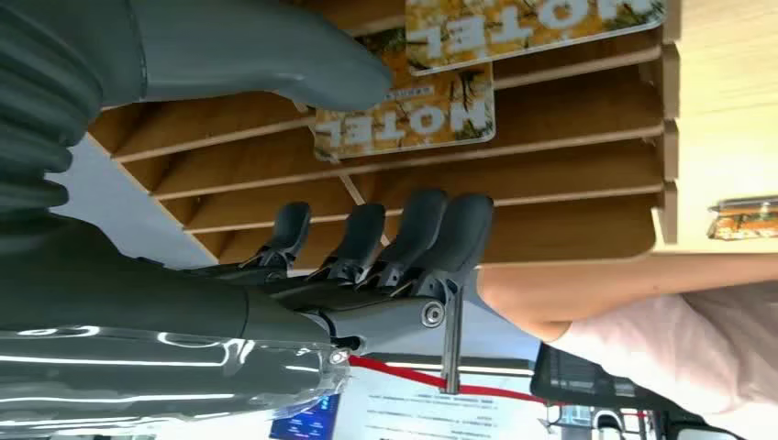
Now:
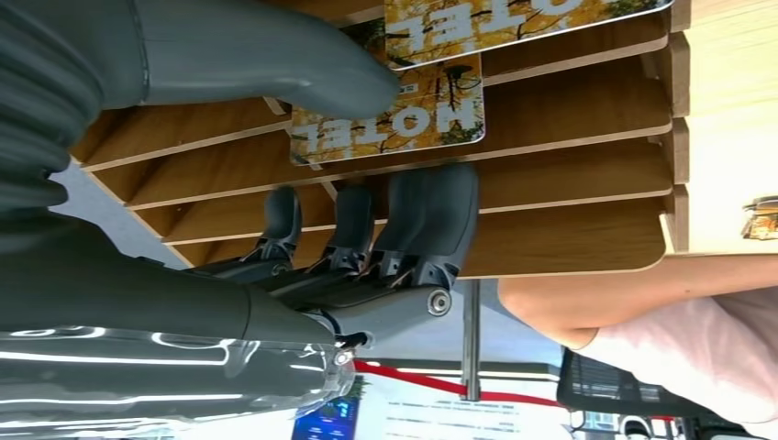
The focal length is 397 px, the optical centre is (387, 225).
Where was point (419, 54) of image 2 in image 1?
[436, 60]
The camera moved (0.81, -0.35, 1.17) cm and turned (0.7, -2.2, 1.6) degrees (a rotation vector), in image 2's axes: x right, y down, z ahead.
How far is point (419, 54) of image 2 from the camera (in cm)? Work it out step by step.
Same point in image 1: (436, 60)
Lens distortion: small
Without the rotation = (436, 60) rotated by (-0.7, 2.2, -1.6) degrees = (447, 63)
Shift in x = 447 - 419 = 28 px
Pixels from centre = 447 - 387 = 60 px
Depth = (focal length * move right - pixels from centre * move ahead) / shift = (397 * 0.81 - 60 * 1.17) / 28 = (321.57 - 70.2) / 28 = 251.37 / 28 = 9.0 cm
